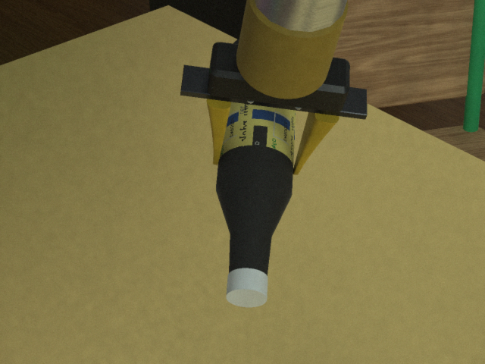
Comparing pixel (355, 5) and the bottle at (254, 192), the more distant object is pixel (355, 5).
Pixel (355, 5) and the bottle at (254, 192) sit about 96.9 centimetres from each other.
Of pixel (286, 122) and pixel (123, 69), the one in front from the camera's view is pixel (286, 122).
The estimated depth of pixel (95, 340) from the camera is 90.9 centimetres.
